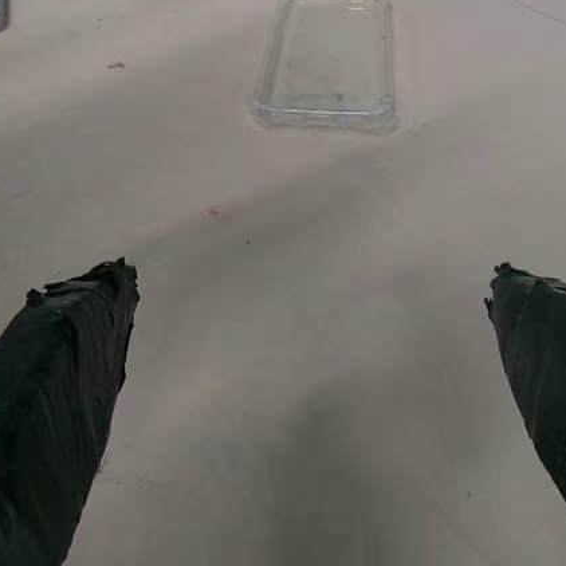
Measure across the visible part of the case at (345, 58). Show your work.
Physical size ~ 6.1 cm
Opposite edges: (263, 58), (392, 58)
Apparent size = 392 - 263 = 129 px
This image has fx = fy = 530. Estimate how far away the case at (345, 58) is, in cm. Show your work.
Depth = focal length * physical size / apparent size = 530 * 6.1 / 129 = 25.1 cm
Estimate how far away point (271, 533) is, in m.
0.122
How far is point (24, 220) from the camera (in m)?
0.201
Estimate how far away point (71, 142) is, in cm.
22.9
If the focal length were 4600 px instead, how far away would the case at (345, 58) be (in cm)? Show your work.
Depth = focal length * physical size / apparent size = 4600 * 6.1 / 129 = 217.5 cm
